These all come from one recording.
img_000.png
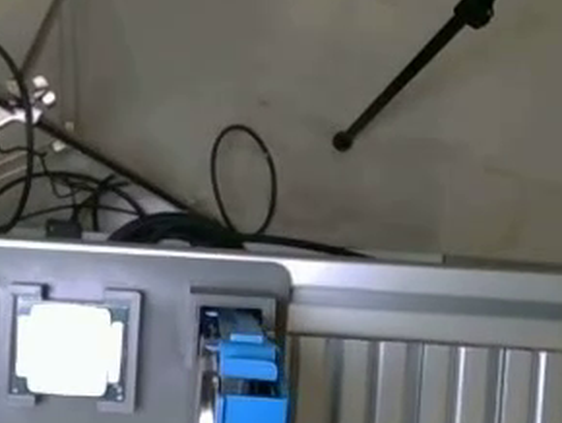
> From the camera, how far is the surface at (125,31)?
122 cm
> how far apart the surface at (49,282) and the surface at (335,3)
100 cm
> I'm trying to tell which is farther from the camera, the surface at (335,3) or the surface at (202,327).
The surface at (335,3)
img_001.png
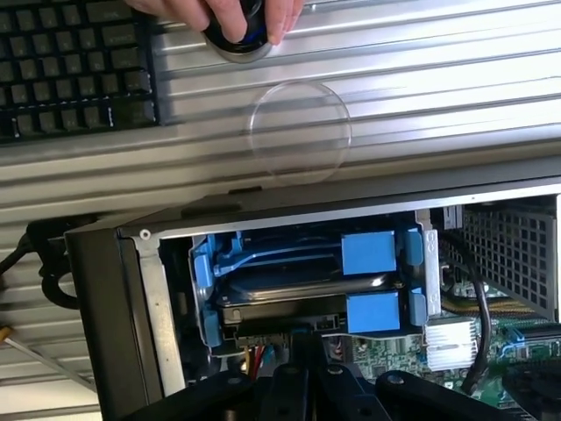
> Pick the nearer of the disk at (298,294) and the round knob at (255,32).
The disk
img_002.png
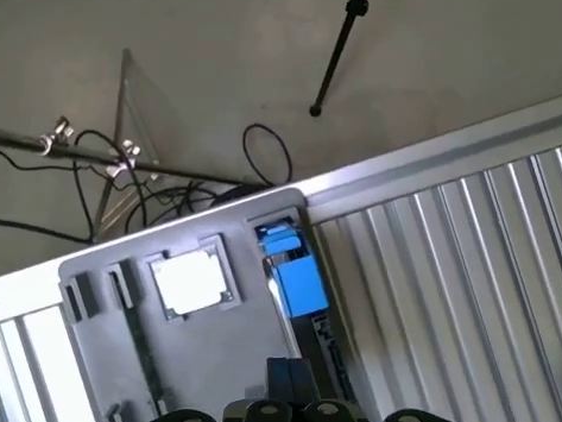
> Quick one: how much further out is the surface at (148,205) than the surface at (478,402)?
78 cm
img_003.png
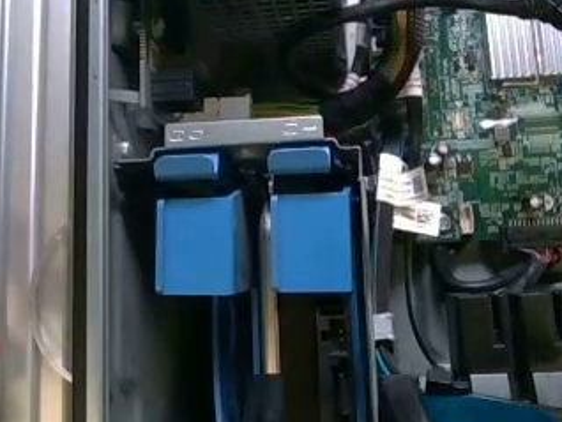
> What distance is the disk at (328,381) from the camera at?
19 cm
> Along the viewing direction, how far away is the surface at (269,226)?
19 cm
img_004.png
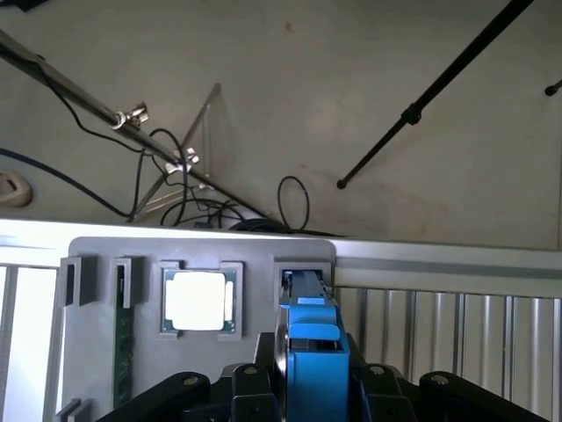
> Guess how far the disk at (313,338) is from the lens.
11 cm
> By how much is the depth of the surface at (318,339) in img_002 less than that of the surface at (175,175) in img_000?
98 cm
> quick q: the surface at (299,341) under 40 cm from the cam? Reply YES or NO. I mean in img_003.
YES
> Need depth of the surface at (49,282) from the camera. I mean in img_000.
36 cm
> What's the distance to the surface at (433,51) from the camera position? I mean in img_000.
90 cm
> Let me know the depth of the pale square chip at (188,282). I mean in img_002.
36 cm
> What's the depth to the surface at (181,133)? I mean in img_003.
19 cm
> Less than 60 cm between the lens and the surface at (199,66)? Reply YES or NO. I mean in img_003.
YES
